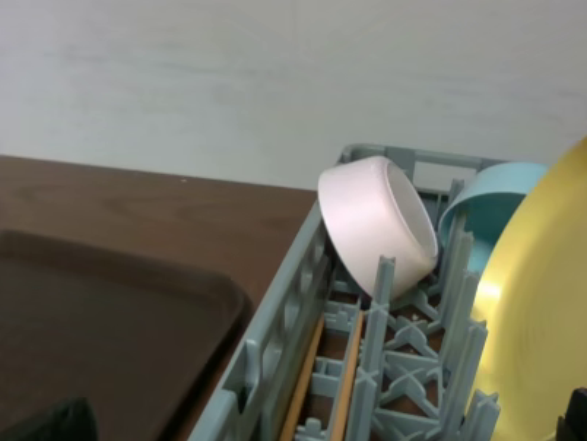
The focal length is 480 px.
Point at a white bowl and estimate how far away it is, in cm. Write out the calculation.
Position in the image: (377, 224)
Edge pixels: (348, 164), (410, 288)
Size in pixels = sqrt((410 - 348)^2 + (288 - 164)^2) = 139 px
Real size: about 10.9 cm
Depth = focal length * real size / size in pixels = 480 * 10.9 / 139 = 37.6 cm
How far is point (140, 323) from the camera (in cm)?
37.0
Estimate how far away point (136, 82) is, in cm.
57.9
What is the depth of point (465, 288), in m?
0.293
